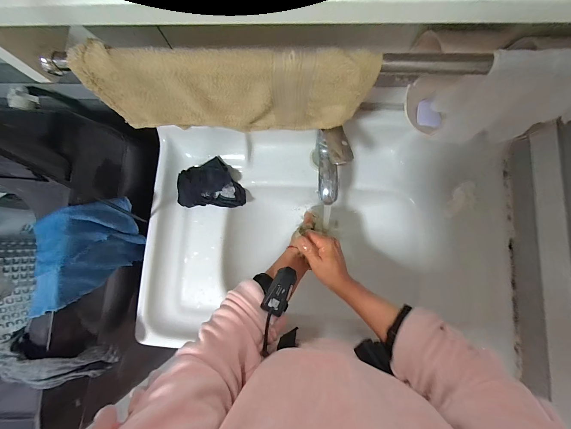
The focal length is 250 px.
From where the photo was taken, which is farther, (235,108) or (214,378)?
(235,108)

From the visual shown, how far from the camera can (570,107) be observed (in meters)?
0.301

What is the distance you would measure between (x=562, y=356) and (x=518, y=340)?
71 mm

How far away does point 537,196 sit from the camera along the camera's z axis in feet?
1.403

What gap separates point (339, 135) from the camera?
15.61 inches

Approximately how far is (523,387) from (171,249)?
1.945ft

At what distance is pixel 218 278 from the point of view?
0.555 metres

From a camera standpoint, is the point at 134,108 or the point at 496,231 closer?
the point at 134,108

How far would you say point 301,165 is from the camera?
0.589m

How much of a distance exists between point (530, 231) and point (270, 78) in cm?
50.3

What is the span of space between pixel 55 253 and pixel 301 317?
1.407 ft

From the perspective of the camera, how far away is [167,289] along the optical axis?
0.534 meters

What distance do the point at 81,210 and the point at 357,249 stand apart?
56.6 cm

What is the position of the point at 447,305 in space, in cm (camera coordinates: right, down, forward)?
(32.1, 18.0, 49.9)

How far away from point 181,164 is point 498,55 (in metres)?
0.547

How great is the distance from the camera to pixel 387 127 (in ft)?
1.750

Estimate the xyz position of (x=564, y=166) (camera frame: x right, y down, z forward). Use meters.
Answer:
(0.429, -0.073, 0.388)

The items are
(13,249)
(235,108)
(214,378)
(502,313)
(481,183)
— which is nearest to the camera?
(214,378)

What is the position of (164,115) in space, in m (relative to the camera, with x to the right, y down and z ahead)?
(-0.175, -0.143, 0.365)

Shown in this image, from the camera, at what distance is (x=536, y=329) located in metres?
0.417

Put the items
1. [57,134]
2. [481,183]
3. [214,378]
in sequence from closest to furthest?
[214,378] < [57,134] < [481,183]

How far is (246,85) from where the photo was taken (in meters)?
0.291

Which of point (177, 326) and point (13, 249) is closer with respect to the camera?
point (177, 326)
